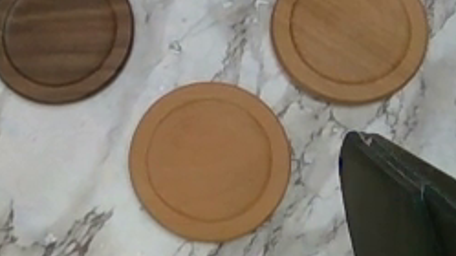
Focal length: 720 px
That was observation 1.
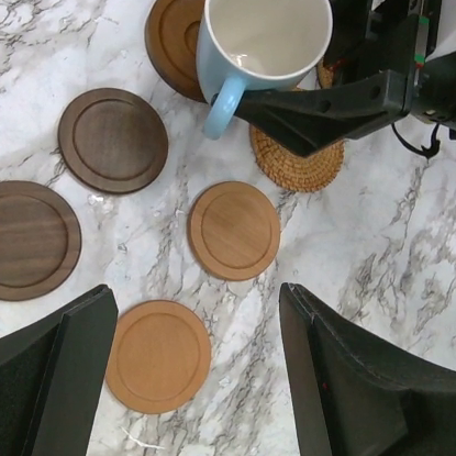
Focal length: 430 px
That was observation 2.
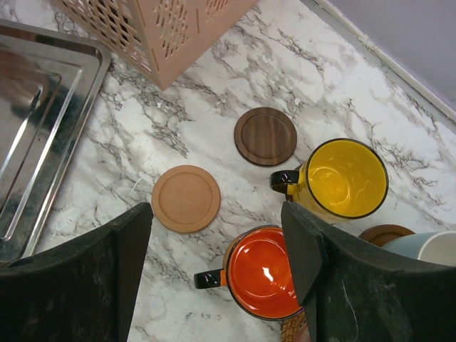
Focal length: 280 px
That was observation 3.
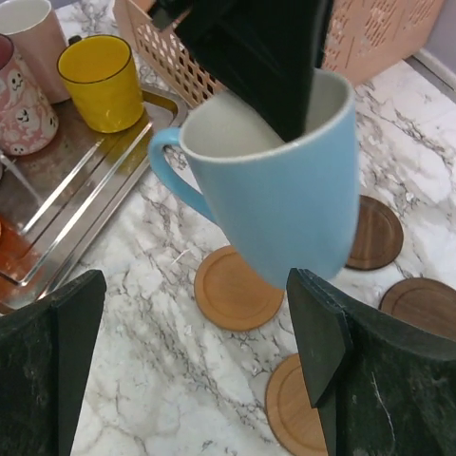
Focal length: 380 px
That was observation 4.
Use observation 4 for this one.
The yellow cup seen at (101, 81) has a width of 8.4 cm.
